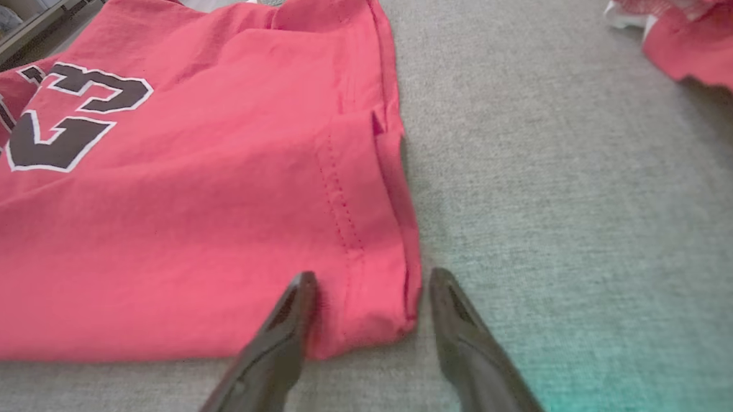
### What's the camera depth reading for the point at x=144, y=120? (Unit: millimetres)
182

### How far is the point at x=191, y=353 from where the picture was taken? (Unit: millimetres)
102

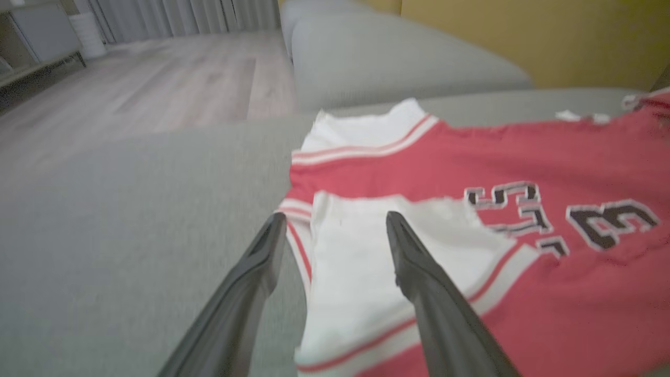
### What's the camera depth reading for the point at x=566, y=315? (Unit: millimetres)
132

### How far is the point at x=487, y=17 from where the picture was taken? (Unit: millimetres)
790

